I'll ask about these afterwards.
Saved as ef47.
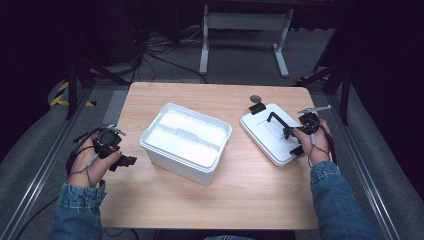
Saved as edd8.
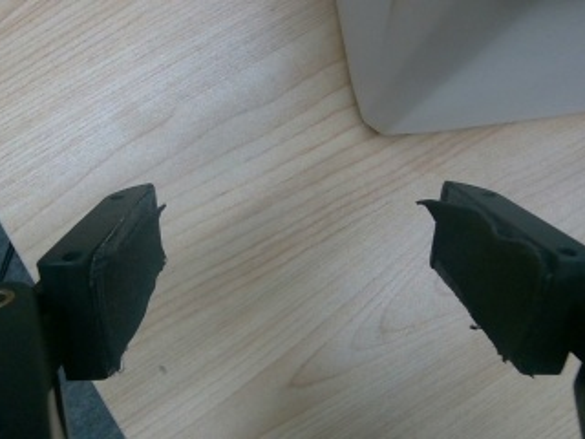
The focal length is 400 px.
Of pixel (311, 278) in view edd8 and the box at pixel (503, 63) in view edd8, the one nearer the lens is the box at pixel (503, 63) in view edd8.
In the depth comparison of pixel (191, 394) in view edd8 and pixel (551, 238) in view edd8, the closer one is pixel (551, 238) in view edd8.
